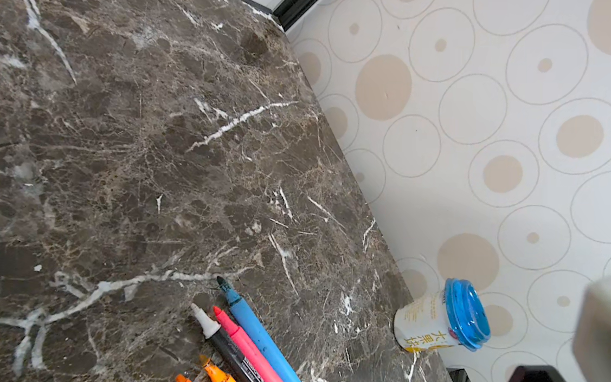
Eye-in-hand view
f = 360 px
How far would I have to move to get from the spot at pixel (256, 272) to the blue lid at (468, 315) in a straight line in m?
My estimate is 0.290m.

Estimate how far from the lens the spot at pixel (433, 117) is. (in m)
It's about 0.647m away.

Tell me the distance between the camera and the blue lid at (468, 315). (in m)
The depth is 0.456m.

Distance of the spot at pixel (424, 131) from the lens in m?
It's about 0.657m away.

